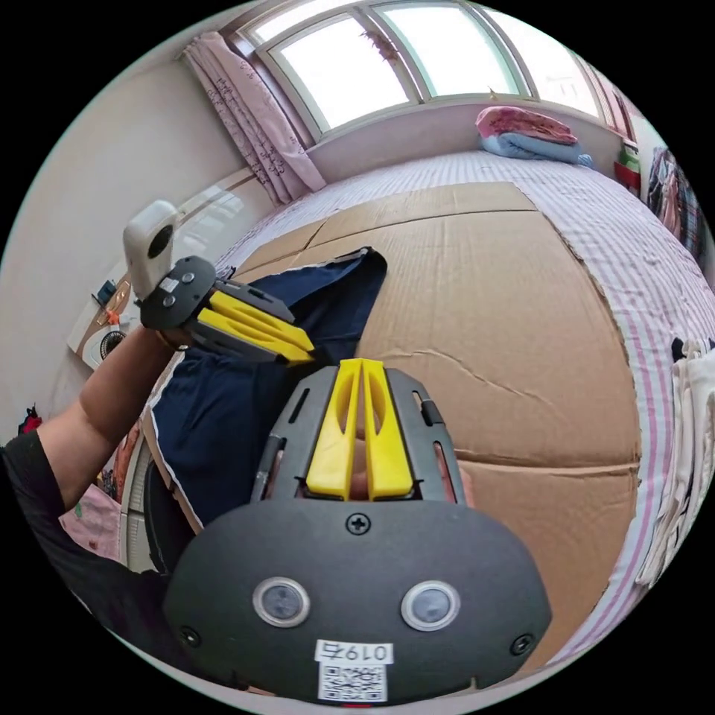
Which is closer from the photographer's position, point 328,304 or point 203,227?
point 328,304

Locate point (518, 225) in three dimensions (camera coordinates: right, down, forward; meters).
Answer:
(0.379, -0.326, 0.338)

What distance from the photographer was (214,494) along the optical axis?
291 millimetres

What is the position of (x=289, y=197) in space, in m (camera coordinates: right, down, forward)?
(-0.788, -1.920, 1.891)

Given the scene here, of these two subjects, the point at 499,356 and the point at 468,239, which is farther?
the point at 468,239

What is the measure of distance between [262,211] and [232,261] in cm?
108.5

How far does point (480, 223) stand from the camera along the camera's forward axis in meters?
0.391

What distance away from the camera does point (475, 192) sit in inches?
19.43

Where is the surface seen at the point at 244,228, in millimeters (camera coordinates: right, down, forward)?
(-1195, -1436, 1749)

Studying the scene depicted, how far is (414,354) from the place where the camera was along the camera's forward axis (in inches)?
11.11

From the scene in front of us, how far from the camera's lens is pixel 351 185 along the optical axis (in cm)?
130.3

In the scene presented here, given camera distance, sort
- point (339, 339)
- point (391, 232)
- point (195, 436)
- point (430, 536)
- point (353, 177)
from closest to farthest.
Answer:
1. point (430, 536)
2. point (339, 339)
3. point (195, 436)
4. point (391, 232)
5. point (353, 177)

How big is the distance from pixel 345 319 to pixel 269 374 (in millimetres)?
180

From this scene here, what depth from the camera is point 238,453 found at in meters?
0.316

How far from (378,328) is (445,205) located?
522mm

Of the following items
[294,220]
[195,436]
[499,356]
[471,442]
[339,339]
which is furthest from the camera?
[294,220]

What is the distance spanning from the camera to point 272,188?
5.818 feet

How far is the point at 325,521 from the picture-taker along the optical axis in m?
0.045

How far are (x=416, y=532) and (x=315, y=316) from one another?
1.309 feet

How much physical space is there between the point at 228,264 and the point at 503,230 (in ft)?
5.700

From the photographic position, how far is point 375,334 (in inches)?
13.05

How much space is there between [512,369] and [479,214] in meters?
0.468

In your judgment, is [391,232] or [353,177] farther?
[353,177]
